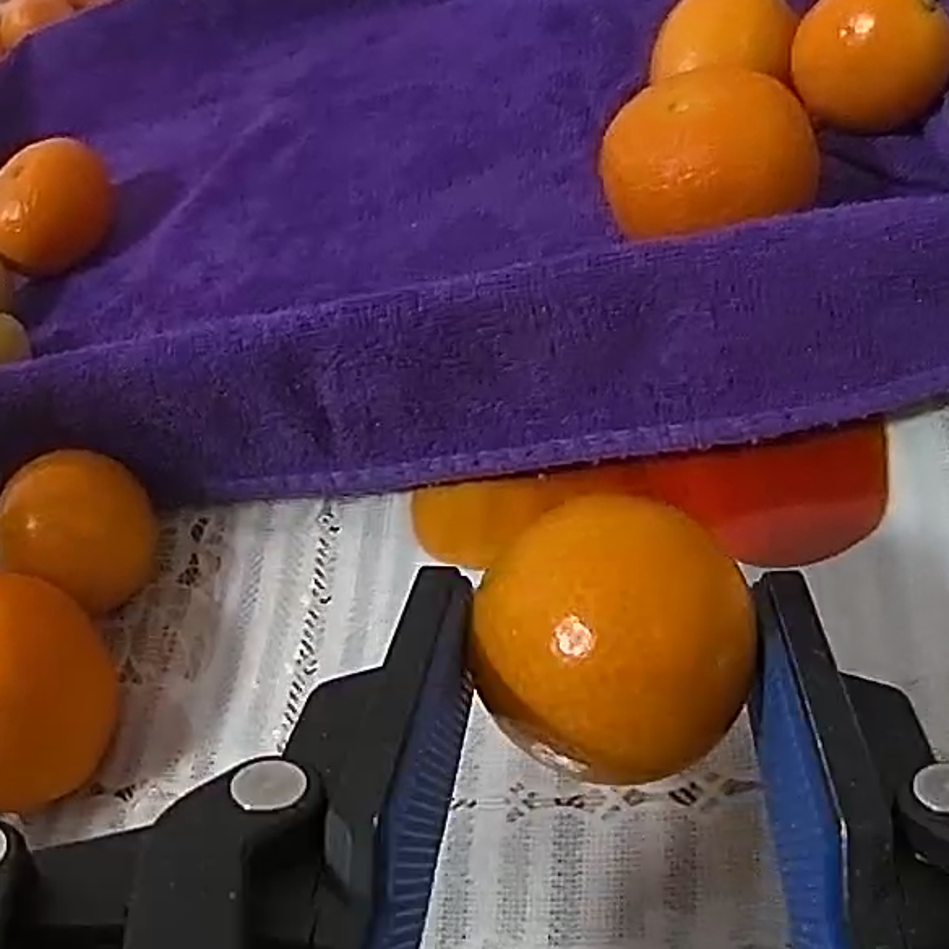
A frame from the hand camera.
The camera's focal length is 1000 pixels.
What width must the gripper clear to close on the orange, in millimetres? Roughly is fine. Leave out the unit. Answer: 32
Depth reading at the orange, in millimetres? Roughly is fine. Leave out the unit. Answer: 97
